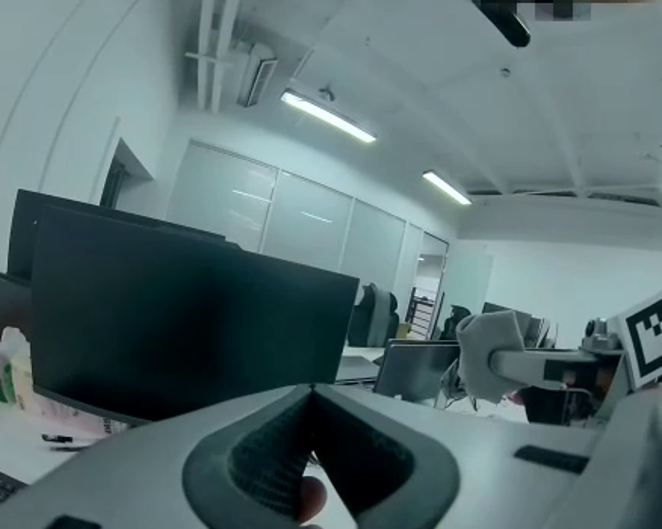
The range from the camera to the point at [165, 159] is 2.1 meters.
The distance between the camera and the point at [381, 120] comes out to 3.1 meters.
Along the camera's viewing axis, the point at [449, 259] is 4.6 meters out.
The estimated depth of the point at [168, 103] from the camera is 1.8 meters.
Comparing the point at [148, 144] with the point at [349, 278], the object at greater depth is the point at [148, 144].
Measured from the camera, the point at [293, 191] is 2.9 meters away.
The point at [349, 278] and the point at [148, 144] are 2.4 meters apart.
